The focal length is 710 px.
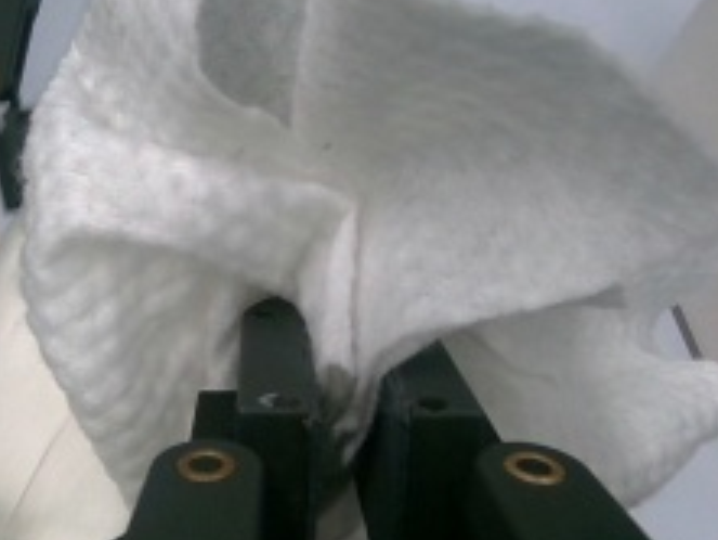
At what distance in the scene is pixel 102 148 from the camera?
0.095m

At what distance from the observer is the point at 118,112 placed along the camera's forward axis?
0.099m

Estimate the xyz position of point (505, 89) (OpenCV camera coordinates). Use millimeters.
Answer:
(18, -22, 92)

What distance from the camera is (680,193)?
9.7 centimetres

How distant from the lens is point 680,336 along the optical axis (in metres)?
0.371

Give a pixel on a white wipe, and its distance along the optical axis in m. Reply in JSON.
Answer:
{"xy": [414, 183], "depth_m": 0.098}

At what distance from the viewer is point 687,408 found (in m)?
0.111

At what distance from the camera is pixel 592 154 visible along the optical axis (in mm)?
95

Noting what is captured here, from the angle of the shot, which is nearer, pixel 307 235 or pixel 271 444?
pixel 271 444

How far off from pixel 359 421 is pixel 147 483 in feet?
0.113

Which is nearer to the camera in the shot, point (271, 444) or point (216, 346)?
point (271, 444)

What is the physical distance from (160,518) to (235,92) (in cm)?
6.3

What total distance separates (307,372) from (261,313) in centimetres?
2.3

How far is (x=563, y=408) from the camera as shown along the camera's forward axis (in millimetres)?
108

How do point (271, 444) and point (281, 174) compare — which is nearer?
point (271, 444)

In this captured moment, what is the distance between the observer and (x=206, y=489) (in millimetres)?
65

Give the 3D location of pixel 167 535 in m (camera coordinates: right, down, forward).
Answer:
(-0.016, 0.023, 0.058)

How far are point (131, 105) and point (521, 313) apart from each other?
6.1 centimetres
